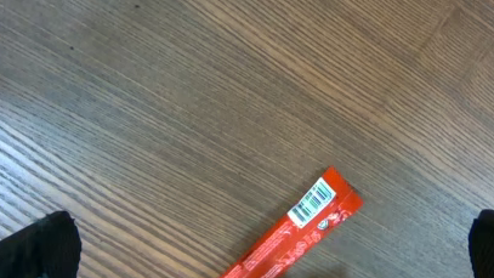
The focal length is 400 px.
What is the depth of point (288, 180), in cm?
25.9
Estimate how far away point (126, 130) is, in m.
0.24
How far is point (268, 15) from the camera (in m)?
0.24
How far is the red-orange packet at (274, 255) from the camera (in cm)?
27.0
